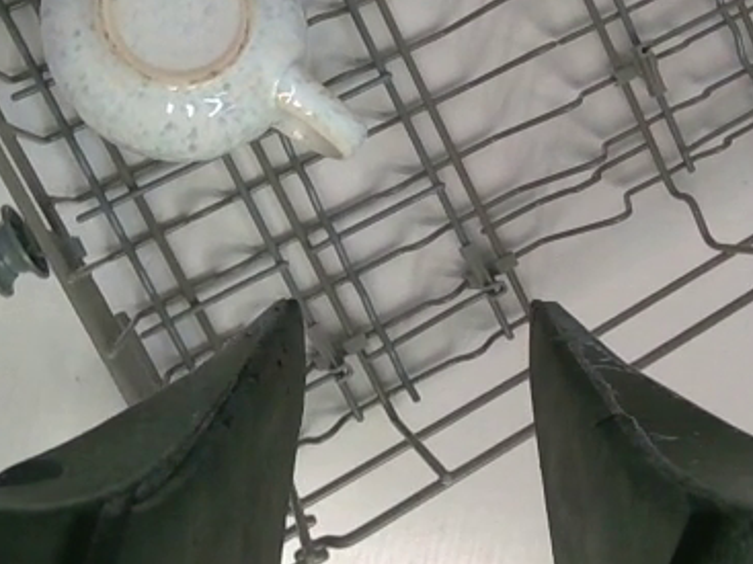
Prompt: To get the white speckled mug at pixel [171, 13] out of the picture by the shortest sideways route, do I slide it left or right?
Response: left

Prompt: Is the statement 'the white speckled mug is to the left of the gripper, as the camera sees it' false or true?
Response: true

